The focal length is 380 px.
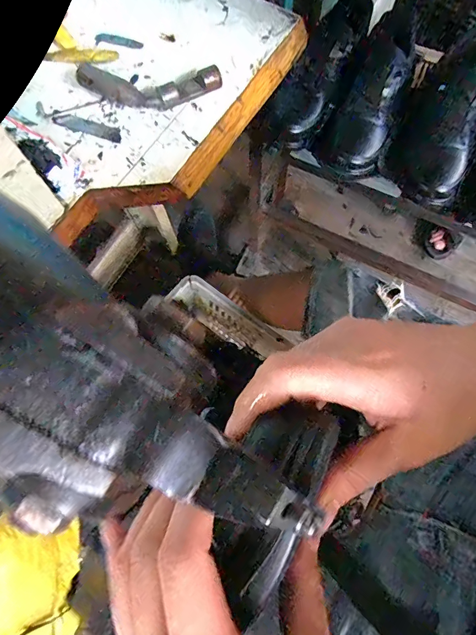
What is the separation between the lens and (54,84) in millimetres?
453

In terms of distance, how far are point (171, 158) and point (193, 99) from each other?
0.084m

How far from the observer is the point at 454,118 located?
56.2cm

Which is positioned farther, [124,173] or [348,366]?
[124,173]

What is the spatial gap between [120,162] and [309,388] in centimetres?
35.2

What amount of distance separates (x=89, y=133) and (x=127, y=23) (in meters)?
0.174

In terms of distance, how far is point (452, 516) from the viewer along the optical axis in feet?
1.314

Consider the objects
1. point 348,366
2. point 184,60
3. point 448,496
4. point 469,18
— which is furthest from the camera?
point 469,18

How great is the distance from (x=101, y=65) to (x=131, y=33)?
0.220 feet

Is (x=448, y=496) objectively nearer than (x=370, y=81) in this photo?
Yes

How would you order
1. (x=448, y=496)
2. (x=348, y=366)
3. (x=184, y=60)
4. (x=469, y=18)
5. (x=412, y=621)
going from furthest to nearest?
(x=469, y=18)
(x=184, y=60)
(x=448, y=496)
(x=412, y=621)
(x=348, y=366)

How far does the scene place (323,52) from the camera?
1.951 feet

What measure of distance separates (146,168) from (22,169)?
127 mm

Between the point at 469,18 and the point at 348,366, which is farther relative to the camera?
the point at 469,18

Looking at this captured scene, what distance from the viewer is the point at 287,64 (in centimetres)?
48.5

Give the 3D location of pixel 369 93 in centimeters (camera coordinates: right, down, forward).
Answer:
(20.4, -34.6, 58.2)

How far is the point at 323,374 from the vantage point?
6.96 inches

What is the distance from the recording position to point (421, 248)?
120.7 cm

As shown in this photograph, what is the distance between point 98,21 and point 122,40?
1.73 inches

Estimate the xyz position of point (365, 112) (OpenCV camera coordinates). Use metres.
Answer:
(0.199, -0.320, 0.588)

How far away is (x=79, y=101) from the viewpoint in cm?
44.3

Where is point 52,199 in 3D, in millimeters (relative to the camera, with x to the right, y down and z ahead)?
(-181, -115, 368)

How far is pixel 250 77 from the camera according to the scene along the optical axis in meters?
0.450
